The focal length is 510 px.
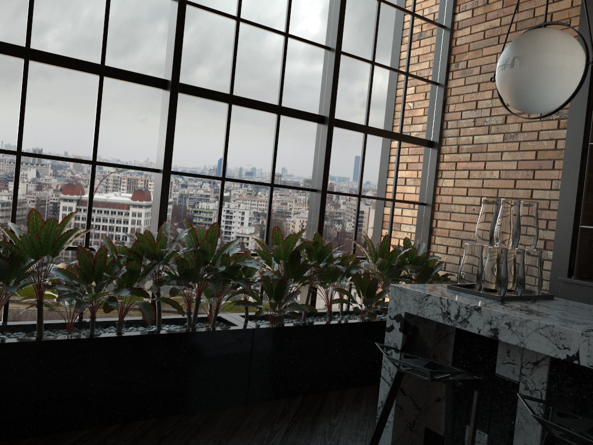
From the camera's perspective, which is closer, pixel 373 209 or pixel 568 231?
pixel 568 231

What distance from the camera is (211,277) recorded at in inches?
123

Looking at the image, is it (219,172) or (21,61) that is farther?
(219,172)

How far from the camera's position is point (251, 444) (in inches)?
101

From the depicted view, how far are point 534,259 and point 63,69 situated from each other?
8.64 ft

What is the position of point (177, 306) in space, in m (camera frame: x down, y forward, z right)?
(0.44, 2.71, -0.63)

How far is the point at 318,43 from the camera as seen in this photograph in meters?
3.81

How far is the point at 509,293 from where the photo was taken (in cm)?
219

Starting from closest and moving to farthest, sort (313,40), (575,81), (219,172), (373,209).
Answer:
(575,81), (219,172), (313,40), (373,209)

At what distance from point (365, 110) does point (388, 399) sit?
8.90 feet

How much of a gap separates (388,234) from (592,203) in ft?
5.00

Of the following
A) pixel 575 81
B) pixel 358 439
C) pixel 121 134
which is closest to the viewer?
pixel 575 81

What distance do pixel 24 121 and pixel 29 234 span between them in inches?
33.1

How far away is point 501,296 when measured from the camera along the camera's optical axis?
6.78ft

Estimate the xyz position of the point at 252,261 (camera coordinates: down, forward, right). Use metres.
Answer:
(0.23, 3.08, -0.26)

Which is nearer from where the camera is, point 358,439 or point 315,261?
point 358,439

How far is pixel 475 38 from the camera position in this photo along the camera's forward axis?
4.31 metres

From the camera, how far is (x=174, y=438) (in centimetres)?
253

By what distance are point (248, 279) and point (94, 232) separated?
959 mm

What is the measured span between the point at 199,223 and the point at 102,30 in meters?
1.29

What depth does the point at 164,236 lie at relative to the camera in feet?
8.81

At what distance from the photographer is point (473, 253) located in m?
2.22

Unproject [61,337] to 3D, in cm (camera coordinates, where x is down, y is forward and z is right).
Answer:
(55, 246, -113)
